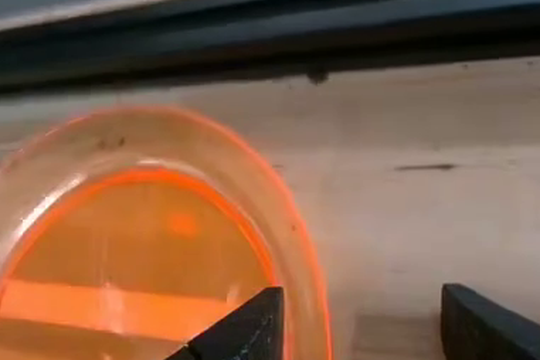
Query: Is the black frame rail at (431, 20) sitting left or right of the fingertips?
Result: Right!
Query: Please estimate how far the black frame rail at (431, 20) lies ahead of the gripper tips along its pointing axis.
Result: I'd say 2.8 centimeters.
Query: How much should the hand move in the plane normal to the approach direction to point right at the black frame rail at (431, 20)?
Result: Go 1.5 centimeters to the right and 6.3 centimeters up.
